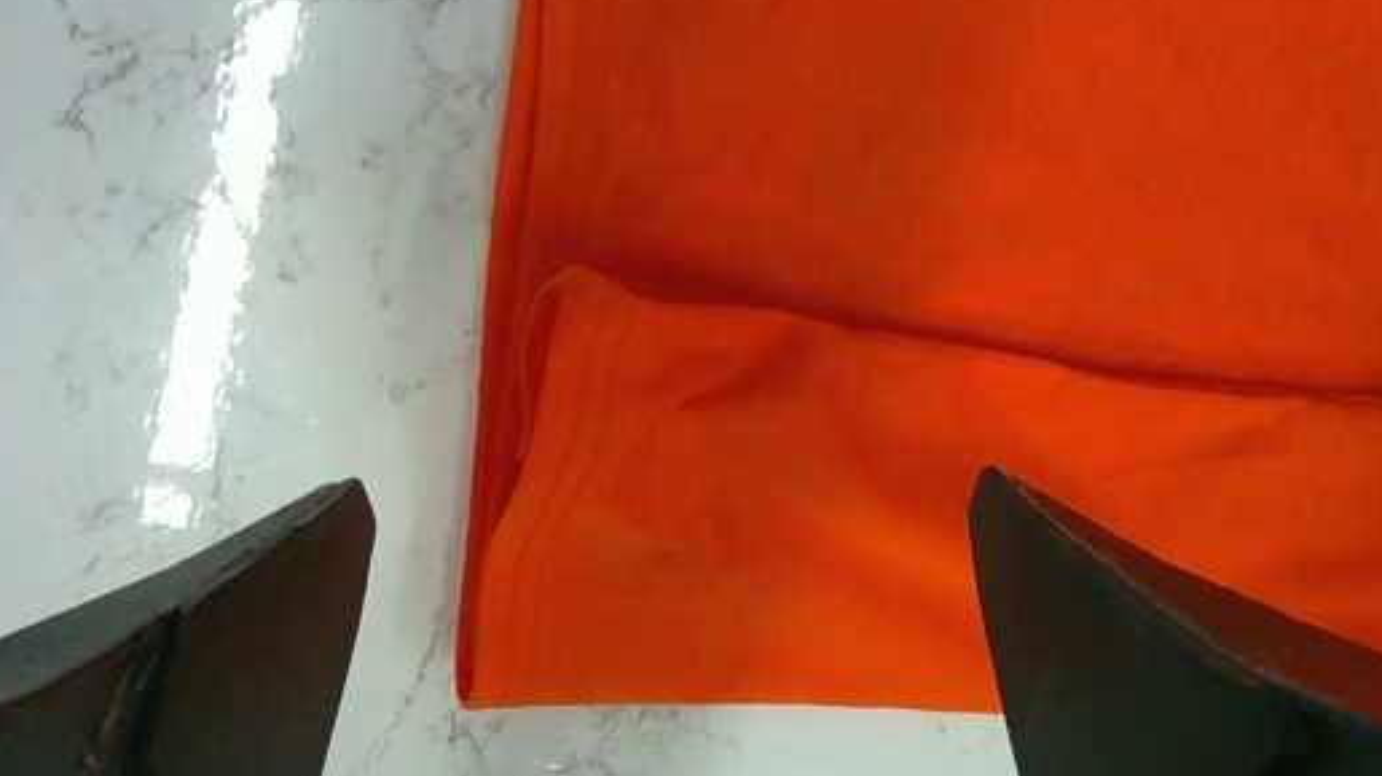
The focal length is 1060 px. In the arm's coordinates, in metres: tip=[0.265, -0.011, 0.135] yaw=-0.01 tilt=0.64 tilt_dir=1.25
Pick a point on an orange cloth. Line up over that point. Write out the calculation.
Orange cloth: at (1023, 98)
Going straight down, the gripper lands at: (580, 351)
Offset right in the picture ≈ 0.122 m
Offset up in the picture ≈ 0.053 m
Picture right, in the arm's axes = (cos(yaw), sin(yaw)) = (cos(-0.01), sin(-0.01)) = (1.000, -0.010)
Picture up, in the arm's axes = (-sin(yaw), cos(yaw)) = (0.010, 1.000)
Move = offset right × picture right + offset up × picture up = 0.122 × (1.000, -0.010) + 0.053 × (0.010, 1.000) = (0.123, 0.052) m
New position = tip + move = (0.265, -0.011) + (0.123, 0.052) = (0.388, 0.041) m
Distance to move = √(0.123² + 0.052²) = 0.134 m
Lined up to begin with (within 0.02 m)? 0.134 ≥ 0.02, so no
